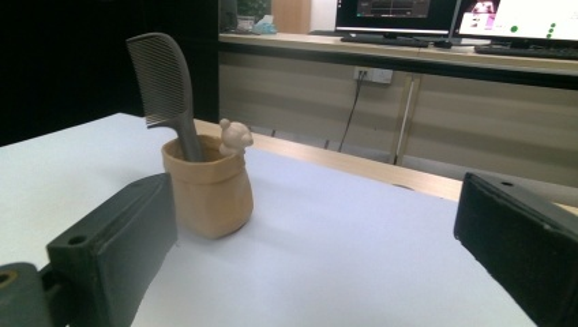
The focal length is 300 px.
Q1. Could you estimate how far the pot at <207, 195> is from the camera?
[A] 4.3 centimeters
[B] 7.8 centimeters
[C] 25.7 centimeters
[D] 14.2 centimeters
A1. [C]

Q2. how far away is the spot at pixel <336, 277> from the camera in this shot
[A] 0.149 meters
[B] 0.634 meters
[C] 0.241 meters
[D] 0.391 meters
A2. [C]

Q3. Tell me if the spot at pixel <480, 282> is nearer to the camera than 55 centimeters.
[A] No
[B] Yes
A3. [B]

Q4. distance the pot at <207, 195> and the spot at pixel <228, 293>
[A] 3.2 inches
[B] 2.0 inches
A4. [A]

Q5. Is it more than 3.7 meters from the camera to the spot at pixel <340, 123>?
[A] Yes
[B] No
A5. [B]

